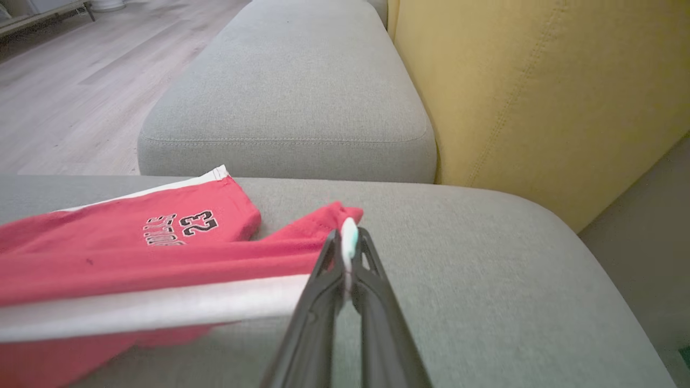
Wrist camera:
Prompt: How far does the camera sit from the spot at (210, 179)?
Response: 0.32m

Prompt: How far does the camera sit from the spot at (570, 282)?
Response: 0.26m

Prompt: How far does the camera sit from the spot at (135, 98)?
Response: 1.20m

Prompt: How far does the camera sit from the spot at (259, 163)?
Response: 0.46m

Prompt: How far does the camera sit from the spot at (131, 151)?
Response: 0.94m

Prompt: How far does the camera sit from the spot at (116, 74)?
Response: 1.36m

